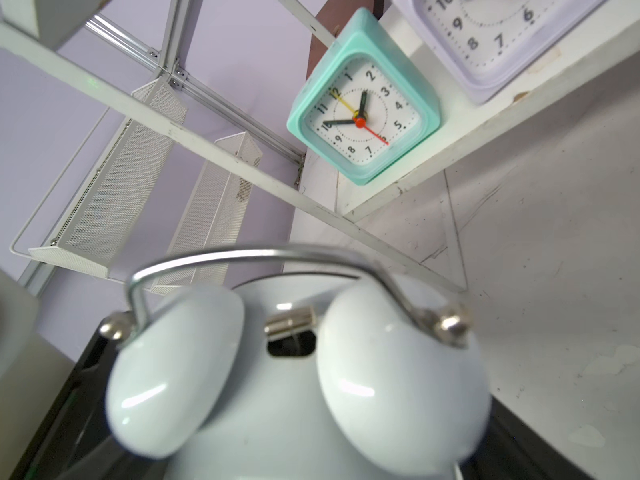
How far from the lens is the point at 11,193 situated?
0.436 m

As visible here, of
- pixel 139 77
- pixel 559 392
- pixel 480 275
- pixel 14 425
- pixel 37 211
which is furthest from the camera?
pixel 139 77

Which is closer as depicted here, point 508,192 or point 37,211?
point 508,192

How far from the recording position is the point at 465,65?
0.363 ft

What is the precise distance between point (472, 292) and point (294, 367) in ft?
0.824

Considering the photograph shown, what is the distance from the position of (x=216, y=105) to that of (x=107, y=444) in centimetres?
77.4

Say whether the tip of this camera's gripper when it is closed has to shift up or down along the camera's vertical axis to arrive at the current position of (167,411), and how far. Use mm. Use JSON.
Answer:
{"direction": "up", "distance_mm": 17}

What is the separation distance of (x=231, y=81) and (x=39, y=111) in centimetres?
37.4

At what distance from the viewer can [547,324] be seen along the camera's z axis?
0.207 meters

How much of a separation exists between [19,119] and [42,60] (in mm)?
561

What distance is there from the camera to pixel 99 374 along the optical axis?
0.378 ft

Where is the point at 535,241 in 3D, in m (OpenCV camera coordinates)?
(0.186, 0.001, 0.233)

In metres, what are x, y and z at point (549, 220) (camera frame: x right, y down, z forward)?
(0.195, -0.016, 0.229)

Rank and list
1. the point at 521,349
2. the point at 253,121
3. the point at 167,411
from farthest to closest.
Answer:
1. the point at 253,121
2. the point at 521,349
3. the point at 167,411

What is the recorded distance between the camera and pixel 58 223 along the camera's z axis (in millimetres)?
458

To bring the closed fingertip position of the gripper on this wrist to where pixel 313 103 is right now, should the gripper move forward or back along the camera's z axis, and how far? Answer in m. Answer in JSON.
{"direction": "forward", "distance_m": 0.039}

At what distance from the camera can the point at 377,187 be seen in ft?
0.537

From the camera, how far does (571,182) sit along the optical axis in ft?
0.740

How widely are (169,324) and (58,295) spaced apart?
566mm

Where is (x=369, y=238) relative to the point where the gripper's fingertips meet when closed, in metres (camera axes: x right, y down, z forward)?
(0.036, -0.050, 0.101)

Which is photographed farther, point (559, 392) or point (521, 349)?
point (521, 349)

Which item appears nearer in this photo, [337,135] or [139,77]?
[337,135]

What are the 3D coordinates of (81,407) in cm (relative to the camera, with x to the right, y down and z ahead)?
(-9.4, 6.1, 10.6)

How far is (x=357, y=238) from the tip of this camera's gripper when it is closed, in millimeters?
115

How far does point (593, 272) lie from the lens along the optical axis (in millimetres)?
196

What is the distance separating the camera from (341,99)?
5.44 inches

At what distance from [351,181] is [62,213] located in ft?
1.794
